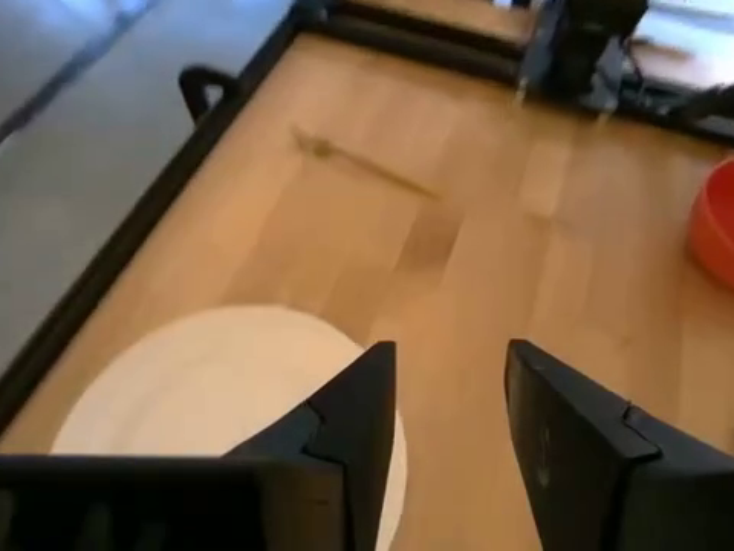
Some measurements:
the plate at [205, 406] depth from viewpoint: 16.5 inches
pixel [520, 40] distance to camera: 25.8 inches
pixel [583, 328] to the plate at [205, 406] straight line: 13.6 inches
